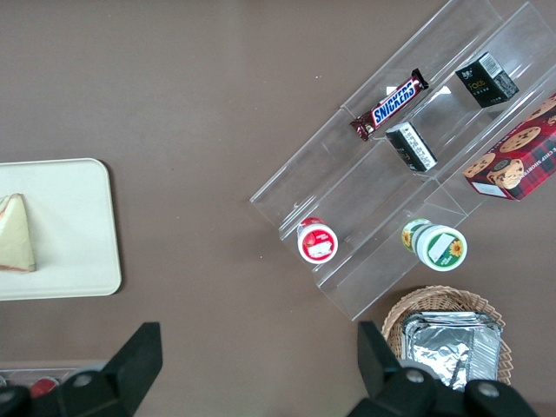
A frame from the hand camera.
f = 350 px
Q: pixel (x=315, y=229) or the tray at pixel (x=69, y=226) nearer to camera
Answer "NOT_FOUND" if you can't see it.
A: Pixel (x=315, y=229).
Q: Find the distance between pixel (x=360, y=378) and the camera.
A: ~26.6 in.
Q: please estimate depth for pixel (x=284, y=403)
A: ~26.7 in.
